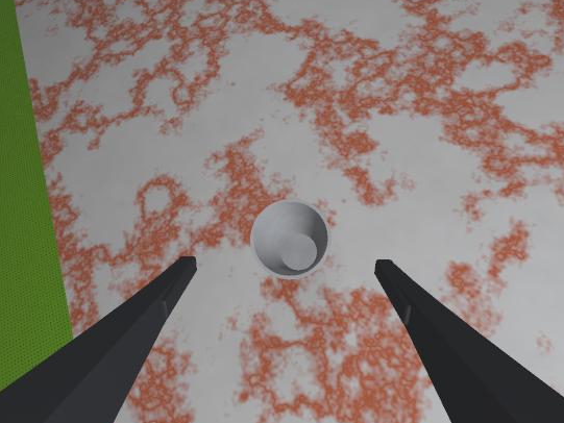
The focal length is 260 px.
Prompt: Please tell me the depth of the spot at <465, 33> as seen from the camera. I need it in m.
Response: 0.371

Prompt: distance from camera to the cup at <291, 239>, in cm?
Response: 31.8

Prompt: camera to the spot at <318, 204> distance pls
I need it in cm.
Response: 32.9

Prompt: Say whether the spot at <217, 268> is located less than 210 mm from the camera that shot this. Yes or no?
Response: no

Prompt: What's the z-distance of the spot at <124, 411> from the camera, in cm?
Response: 29.4

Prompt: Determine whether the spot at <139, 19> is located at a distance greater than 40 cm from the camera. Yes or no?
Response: yes

